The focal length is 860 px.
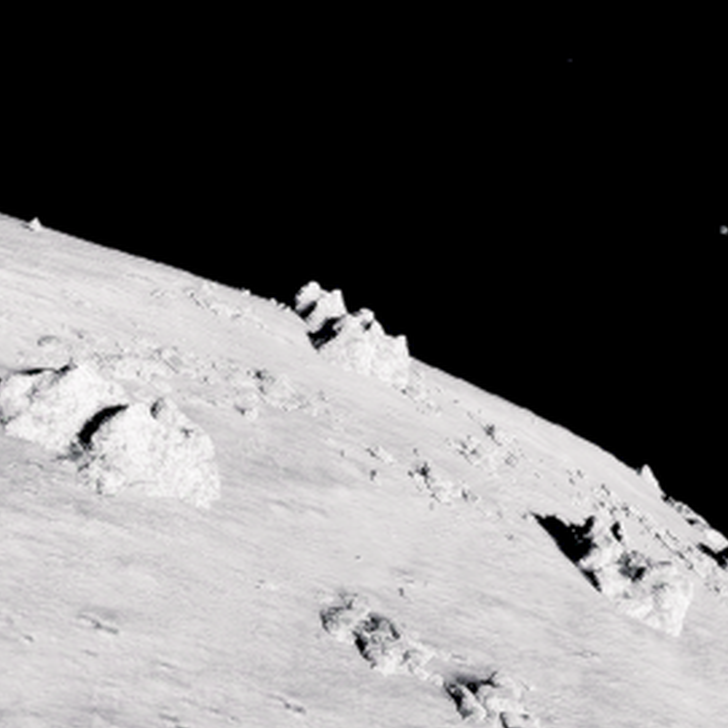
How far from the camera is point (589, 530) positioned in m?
41.3

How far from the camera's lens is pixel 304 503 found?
31.2m

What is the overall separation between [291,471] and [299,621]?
11093mm

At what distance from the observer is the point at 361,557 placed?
95.4 ft

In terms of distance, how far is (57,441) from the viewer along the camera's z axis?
26.3 meters

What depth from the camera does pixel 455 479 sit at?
142 ft

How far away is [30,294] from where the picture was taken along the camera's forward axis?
1573 inches

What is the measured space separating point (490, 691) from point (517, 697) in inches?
37.7

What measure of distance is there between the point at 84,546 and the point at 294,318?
36985mm

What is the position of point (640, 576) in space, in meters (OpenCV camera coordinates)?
(12.84, 9.87, 38.85)

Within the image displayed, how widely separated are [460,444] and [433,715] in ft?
95.8

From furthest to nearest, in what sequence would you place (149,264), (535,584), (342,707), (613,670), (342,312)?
(342,312) → (149,264) → (535,584) → (613,670) → (342,707)

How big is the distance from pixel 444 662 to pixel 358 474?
1326 centimetres

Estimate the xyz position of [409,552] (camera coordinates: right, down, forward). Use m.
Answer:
(1.77, 7.00, 31.58)

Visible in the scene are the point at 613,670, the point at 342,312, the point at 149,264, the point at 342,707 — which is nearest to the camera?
the point at 342,707

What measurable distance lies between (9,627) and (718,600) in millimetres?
45464

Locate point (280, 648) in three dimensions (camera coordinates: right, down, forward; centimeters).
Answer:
(-197, 700, 2110)

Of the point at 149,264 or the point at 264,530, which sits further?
the point at 149,264

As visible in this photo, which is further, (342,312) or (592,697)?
(342,312)

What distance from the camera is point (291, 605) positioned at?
23.6 meters

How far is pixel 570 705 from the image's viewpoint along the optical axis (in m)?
25.9

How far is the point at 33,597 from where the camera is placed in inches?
726

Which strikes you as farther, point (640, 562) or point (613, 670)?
point (640, 562)
